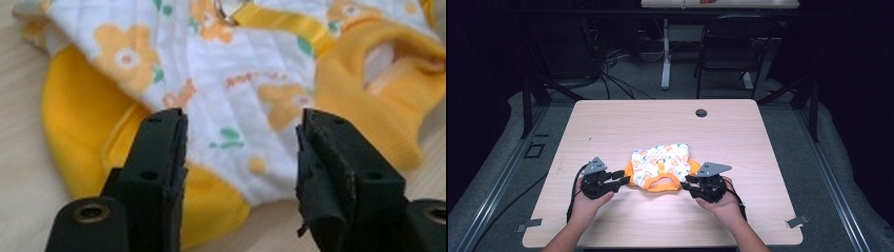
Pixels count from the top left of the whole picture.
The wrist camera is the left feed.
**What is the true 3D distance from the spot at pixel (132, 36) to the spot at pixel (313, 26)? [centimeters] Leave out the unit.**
9.1

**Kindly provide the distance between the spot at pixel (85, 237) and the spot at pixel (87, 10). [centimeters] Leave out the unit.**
11.5

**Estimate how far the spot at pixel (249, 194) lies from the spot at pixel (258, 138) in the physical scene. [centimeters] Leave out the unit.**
2.1

